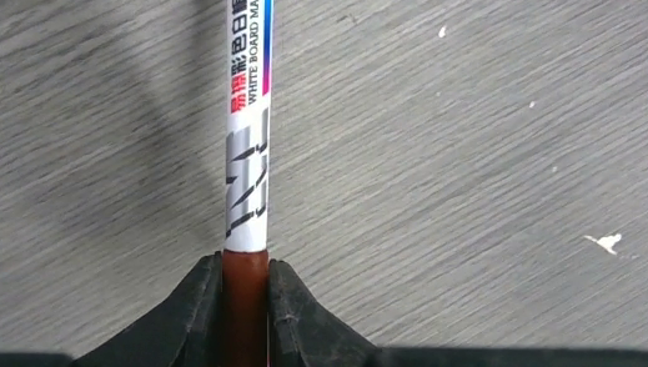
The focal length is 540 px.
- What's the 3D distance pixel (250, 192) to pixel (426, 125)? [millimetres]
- approx. 74 mm
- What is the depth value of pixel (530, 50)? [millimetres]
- approx. 181 mm
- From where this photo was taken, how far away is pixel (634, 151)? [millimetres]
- approx. 218 mm
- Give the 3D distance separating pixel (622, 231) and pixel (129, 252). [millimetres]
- approx. 196 mm
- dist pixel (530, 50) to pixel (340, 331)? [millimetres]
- approx. 126 mm
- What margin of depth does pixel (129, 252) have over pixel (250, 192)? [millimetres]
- approx. 30 mm
